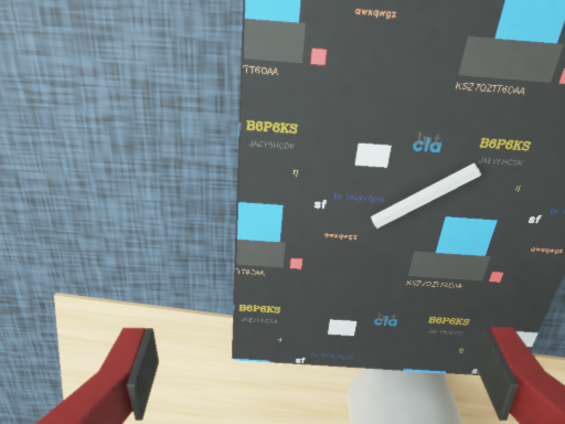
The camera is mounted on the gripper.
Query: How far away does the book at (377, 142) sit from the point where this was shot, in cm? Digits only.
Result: 19.1
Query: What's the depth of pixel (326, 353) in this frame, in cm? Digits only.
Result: 24.7
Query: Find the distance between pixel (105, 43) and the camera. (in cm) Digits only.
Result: 20.6
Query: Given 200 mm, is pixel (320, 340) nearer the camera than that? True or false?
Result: False.
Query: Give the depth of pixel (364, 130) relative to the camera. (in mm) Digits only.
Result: 189
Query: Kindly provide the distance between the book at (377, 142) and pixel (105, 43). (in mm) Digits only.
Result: 119
